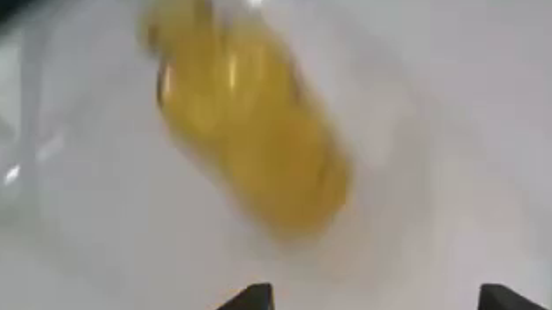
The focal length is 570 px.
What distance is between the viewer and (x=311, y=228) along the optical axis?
30.0 centimetres

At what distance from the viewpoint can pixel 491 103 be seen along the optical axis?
29.4cm

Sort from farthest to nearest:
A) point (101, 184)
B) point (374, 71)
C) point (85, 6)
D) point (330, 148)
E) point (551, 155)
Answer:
point (85, 6) → point (101, 184) → point (374, 71) → point (330, 148) → point (551, 155)

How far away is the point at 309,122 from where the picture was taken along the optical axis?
27.7 centimetres

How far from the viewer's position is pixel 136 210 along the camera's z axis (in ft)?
1.219

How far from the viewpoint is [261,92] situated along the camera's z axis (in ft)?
0.825

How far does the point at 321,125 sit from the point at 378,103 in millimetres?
59

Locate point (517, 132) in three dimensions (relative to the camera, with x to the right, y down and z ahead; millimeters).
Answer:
(120, -11, 276)

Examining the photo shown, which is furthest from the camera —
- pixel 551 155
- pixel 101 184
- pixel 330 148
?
pixel 101 184

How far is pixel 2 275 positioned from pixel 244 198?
0.206 m

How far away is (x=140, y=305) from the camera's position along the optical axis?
324mm

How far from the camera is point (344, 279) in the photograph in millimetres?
273

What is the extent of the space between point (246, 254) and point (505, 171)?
0.465 ft

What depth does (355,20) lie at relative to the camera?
1.255 feet

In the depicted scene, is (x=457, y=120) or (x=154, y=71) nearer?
(x=457, y=120)

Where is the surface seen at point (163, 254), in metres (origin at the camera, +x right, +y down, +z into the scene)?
(-0.066, 0.059, 0.338)

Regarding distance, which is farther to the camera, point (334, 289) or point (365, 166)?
point (365, 166)

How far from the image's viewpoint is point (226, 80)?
24.9cm

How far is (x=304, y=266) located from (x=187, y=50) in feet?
0.392

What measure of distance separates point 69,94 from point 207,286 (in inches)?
10.12

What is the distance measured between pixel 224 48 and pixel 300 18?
0.172 metres

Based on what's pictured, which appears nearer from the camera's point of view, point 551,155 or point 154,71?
point 551,155

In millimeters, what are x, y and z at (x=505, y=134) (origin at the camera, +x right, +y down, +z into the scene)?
(115, -10, 278)
